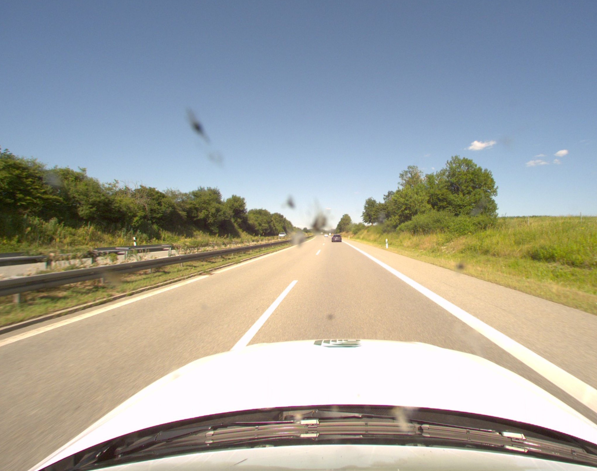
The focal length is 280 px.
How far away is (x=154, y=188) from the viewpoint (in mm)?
43768

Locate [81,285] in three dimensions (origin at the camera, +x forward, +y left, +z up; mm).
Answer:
(8104, 5474, -1258)

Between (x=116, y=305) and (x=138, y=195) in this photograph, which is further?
(x=138, y=195)

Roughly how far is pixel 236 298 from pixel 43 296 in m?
4.02

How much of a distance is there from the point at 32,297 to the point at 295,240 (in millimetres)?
40190

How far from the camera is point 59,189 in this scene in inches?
1236

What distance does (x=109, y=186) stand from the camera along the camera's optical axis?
3897cm

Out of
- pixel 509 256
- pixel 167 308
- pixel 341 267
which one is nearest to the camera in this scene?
pixel 167 308

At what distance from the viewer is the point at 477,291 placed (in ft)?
21.8

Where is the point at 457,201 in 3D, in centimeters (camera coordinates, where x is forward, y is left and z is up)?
(5328, -3209, 674)

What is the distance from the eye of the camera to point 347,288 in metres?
7.69

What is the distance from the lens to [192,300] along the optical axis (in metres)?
7.15

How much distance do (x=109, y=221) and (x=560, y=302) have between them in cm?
3935

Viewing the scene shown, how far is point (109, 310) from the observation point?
6.52 metres

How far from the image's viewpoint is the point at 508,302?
538cm

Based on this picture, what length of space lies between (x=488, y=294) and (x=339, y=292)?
3.57 m

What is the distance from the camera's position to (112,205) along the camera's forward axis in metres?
33.3

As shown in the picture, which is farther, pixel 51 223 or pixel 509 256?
pixel 51 223

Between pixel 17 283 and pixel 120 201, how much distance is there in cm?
3540

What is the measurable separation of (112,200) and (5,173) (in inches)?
371

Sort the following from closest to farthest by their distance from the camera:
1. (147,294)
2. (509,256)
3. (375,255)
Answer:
(147,294) < (509,256) < (375,255)

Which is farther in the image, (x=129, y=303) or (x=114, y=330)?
(x=129, y=303)

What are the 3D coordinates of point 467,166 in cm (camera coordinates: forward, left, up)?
(5587, -3584, 1435)
